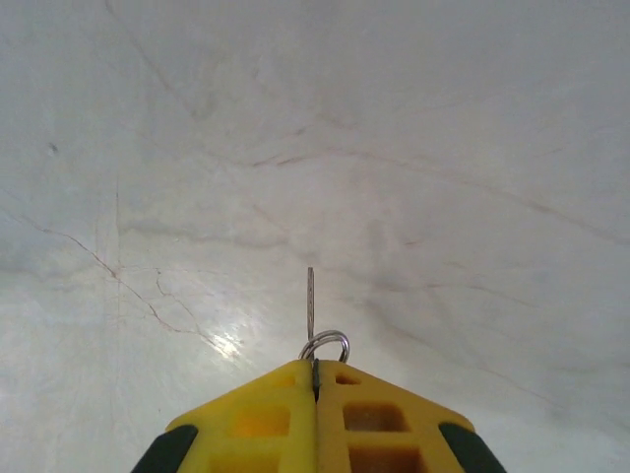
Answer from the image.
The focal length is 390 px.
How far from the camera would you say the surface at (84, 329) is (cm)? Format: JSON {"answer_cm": 15.2}
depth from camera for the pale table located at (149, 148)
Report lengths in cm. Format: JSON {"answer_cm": 13.9}
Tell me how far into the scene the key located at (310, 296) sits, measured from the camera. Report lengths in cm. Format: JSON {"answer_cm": 12.9}
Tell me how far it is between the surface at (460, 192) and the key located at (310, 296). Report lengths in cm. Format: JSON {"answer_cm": 5.7}
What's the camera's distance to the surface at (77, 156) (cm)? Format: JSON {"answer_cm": 14.7}
